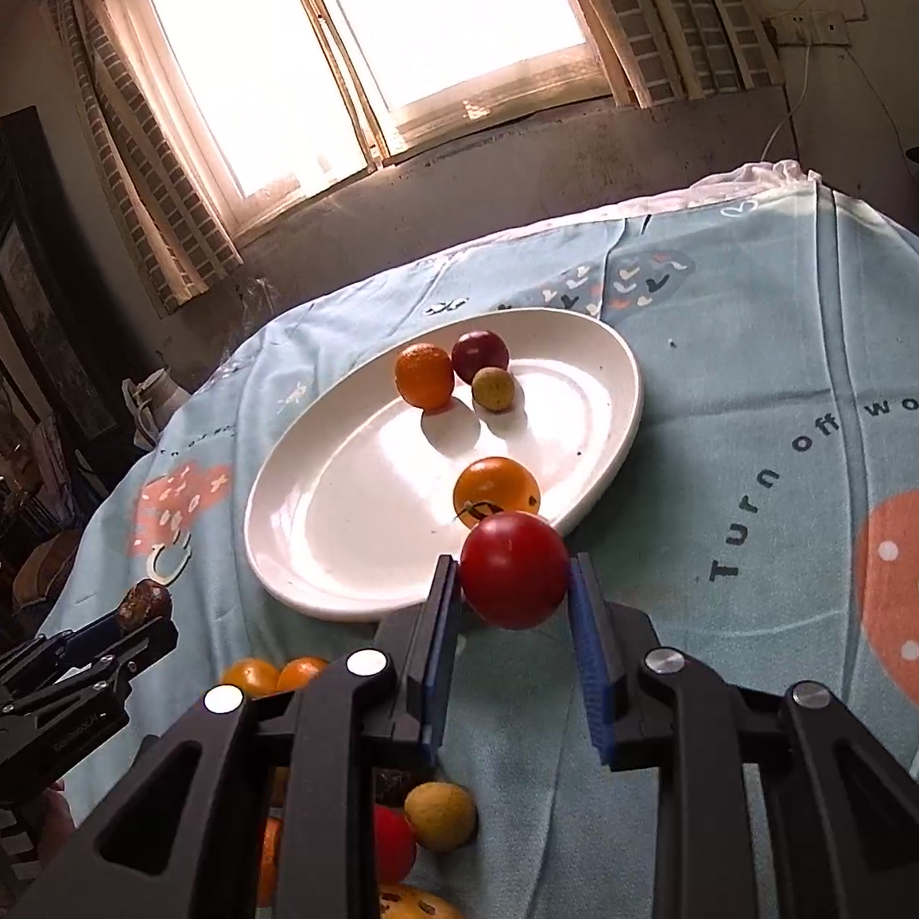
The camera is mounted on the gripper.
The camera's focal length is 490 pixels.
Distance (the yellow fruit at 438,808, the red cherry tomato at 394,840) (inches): 0.8
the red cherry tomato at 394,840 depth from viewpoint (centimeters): 11.3
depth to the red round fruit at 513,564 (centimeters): 11.1
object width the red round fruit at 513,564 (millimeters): 26
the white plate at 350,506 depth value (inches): 11.5
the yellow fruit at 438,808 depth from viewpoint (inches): 5.1
